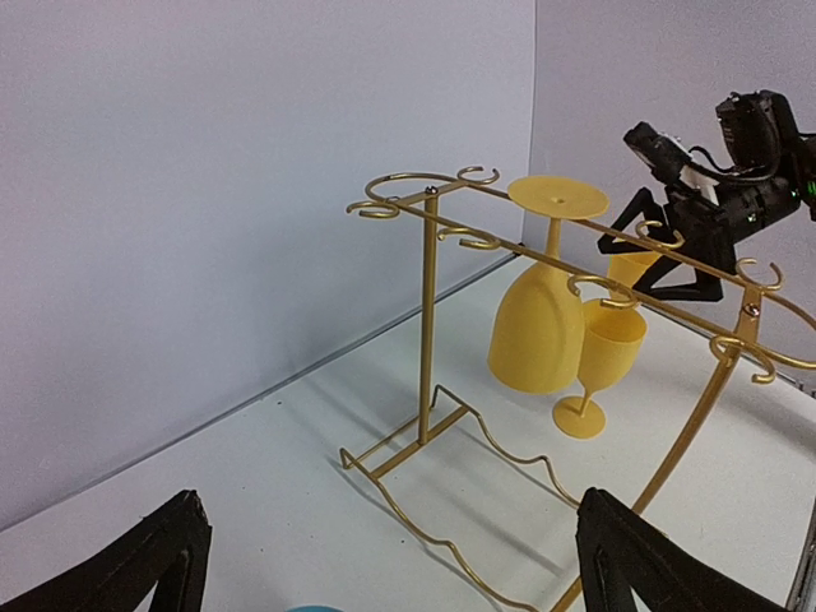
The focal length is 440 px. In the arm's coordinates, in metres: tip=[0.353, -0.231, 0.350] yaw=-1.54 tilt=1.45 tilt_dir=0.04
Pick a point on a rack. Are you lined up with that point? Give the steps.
Rack: at (427, 319)
Where the gripper would land, going straight down: below the image
Offset right in the image ≈ 0.023 m
Offset up in the image ≈ 0.260 m
Image right, in the arm's axes = (cos(yaw), sin(yaw)) = (cos(-1.54), sin(-1.54)) = (0.031, -1.000)
Image up, in the arm's axes = (-sin(yaw), cos(yaw)) = (1.000, 0.031)
Move = offset right × image right + offset up × image up = 0.023 × (0.031, -1.000) + 0.260 × (1.000, 0.031) = (0.261, -0.015) m
Goal = tip + move = (0.353, -0.231) + (0.261, -0.015) = (0.614, -0.246) m
Distance to move = √(0.261² + (-0.015)²) = 0.261 m
Lined up (within 0.02 m)? 0.261 ≥ 0.02, so no
